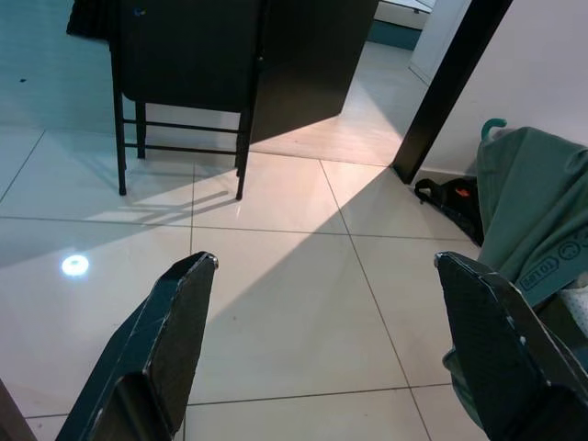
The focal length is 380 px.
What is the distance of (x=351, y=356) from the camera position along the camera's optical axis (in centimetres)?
93.8

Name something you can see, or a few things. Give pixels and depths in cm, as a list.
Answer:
- small logo (542, 271): 29.6 cm

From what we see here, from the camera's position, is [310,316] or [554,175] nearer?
[554,175]

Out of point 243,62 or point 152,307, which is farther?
point 243,62

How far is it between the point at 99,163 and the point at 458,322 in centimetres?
134.1

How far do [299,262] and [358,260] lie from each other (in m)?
0.202

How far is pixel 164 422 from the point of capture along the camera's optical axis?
0.074 m

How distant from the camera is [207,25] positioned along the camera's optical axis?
954mm

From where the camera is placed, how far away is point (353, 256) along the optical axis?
3.938ft

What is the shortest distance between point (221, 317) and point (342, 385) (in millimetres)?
330

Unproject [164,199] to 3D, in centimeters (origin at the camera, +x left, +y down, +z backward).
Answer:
(41.3, -6.3, -118.2)

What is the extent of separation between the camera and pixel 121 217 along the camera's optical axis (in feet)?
3.559

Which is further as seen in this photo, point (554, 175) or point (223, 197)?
point (223, 197)

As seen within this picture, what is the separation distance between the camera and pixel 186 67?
3.239 feet

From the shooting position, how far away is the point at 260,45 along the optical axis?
102.0 centimetres

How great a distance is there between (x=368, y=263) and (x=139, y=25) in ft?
2.989

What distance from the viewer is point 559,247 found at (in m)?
0.307

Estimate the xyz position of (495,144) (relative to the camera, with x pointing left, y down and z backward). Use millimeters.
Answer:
(-199, -75, -376)
